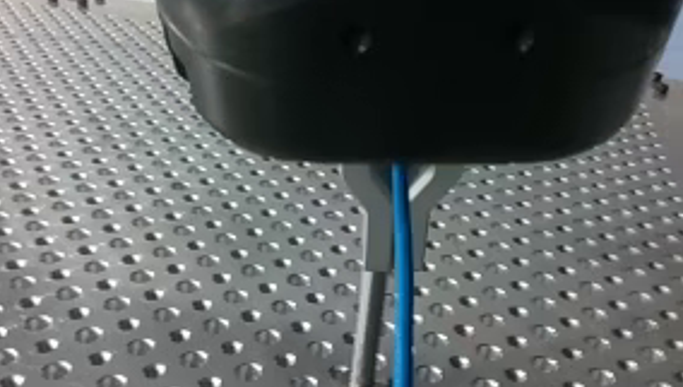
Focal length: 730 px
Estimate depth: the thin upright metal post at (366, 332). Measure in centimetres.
About 22.7 centimetres from the camera.

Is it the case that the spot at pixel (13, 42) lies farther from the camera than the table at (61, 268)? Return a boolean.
True

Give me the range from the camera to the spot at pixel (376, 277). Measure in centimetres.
I'd estimate 21.4 centimetres.

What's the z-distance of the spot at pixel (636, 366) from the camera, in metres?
Roughly 0.270 metres from the viewpoint.

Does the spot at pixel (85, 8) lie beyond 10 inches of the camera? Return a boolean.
True

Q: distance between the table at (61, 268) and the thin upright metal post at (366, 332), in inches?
It's about 5.5 inches.

